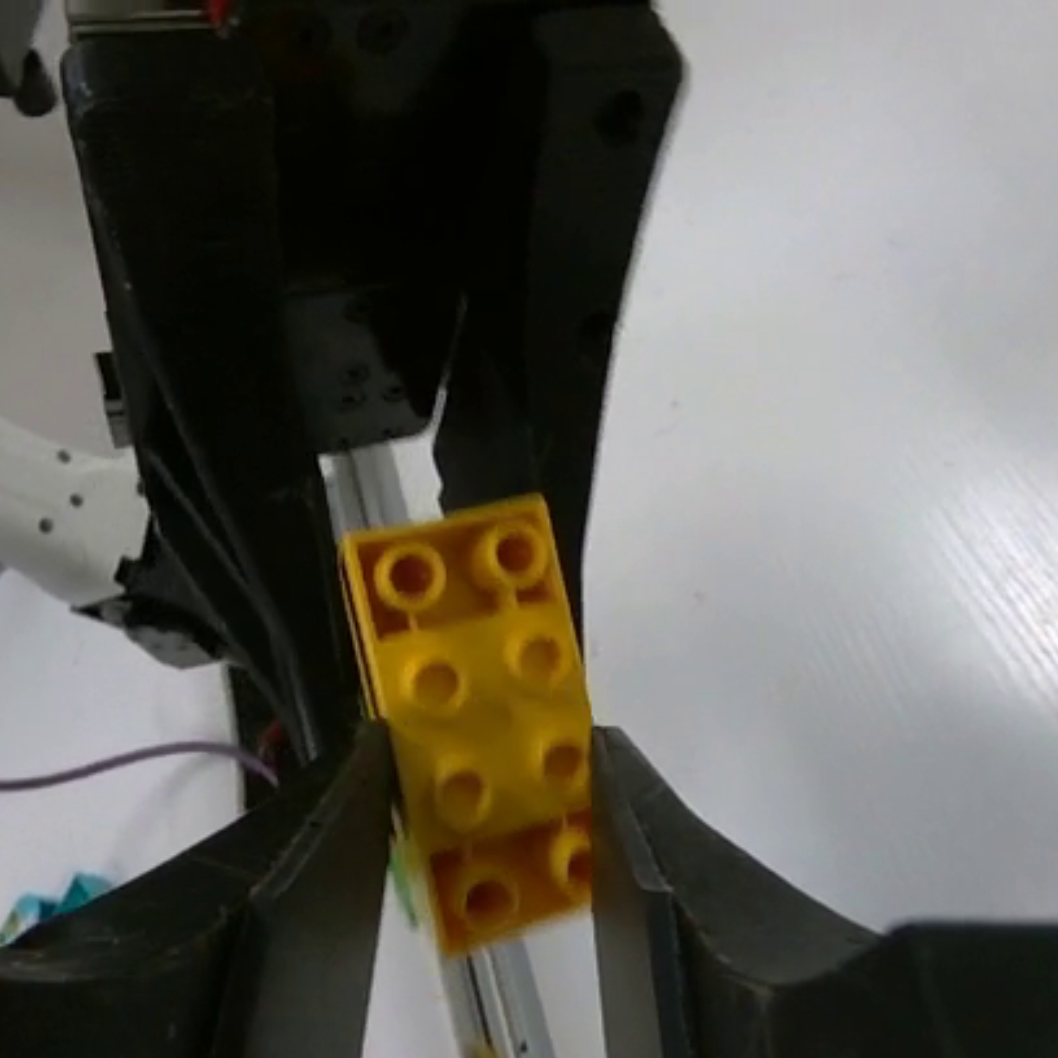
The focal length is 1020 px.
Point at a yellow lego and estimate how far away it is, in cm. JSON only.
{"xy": [470, 662], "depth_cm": 14.8}
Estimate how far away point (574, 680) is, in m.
0.15
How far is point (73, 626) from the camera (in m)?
0.82
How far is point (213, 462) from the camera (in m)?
0.14
